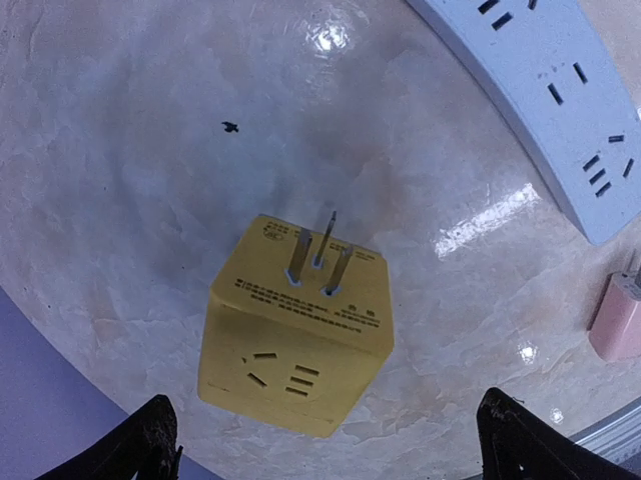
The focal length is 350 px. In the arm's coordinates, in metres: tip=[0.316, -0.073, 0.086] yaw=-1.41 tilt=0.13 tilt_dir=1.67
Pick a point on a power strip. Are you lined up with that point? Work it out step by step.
Power strip: pixel (535, 54)
Going straight down, the gripper lands at: (331, 376)
Offset right in the image ≈ 0.062 m
Offset up in the image ≈ 0.099 m
Image right, in the arm's axes = (cos(yaw), sin(yaw)) = (cos(-1.41), sin(-1.41)) = (0.160, -0.987)
Image up, in the arm's axes = (-sin(yaw), cos(yaw)) = (0.987, 0.160)
Move = offset right * image right + offset up * image up = 0.062 * (0.160, -0.987) + 0.099 * (0.987, 0.160) = (0.108, -0.045) m
Target = tip + move = (0.316, -0.073) + (0.108, -0.045) = (0.424, -0.118) m
Distance to move = sqrt(0.108^2 + (-0.045)^2) = 0.117 m
Lined up (within 0.02 m)? 0.117 >= 0.02, so no
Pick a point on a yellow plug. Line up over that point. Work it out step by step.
Yellow plug: pixel (298, 335)
Going straight down, the gripper lands at: (331, 376)
Offset right in the image ≈ -0.009 m
Offset up in the image ≈ 0.018 m
Image right, in the arm's axes = (cos(yaw), sin(yaw)) = (cos(-1.41), sin(-1.41)) = (0.160, -0.987)
Image up, in the arm's axes = (-sin(yaw), cos(yaw)) = (0.987, 0.160)
Move = offset right * image right + offset up * image up = -0.009 * (0.160, -0.987) + 0.018 * (0.987, 0.160) = (0.016, 0.012) m
Target = tip + move = (0.316, -0.073) + (0.016, 0.012) = (0.332, -0.061) m
Distance to move = sqrt(0.016^2 + 0.012^2) = 0.02000 m
Already lined up (within 0.02 m)? 0.02000 >= 0.02, so no
